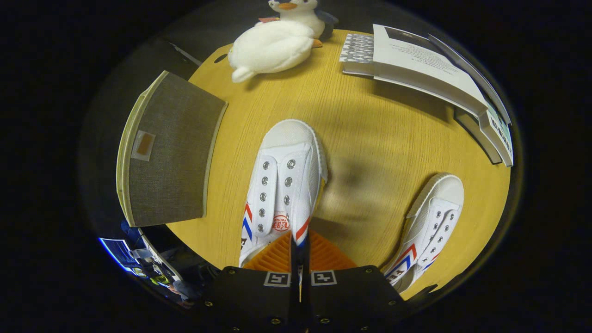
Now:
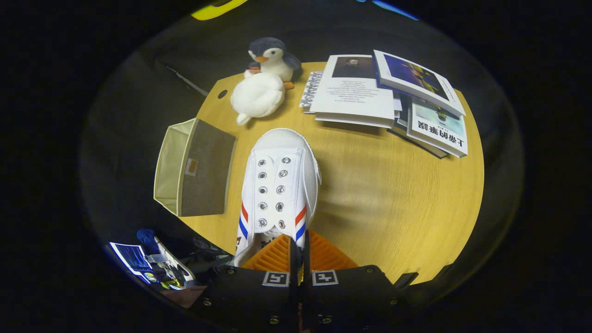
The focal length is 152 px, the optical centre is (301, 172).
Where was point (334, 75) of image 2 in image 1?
[391, 37]
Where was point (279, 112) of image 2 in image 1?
[302, 69]
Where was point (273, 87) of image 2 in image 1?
[299, 33]
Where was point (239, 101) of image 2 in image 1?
[241, 49]
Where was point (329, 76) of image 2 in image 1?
[386, 37]
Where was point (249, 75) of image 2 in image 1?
[263, 23]
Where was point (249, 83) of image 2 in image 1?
[260, 27]
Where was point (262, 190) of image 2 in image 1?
moved
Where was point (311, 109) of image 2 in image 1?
[373, 60]
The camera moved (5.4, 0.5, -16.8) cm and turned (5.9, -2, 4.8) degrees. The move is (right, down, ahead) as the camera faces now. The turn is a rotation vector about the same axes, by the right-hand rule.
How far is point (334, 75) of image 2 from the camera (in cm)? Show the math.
Same point in image 1: (391, 37)
Lens distortion: too large to triangulate
Depth by eye ≈ 28.9 cm
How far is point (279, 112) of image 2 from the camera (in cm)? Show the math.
Same point in image 1: (302, 69)
Lens distortion: too large to triangulate
Depth by eye ≈ 41.7 cm
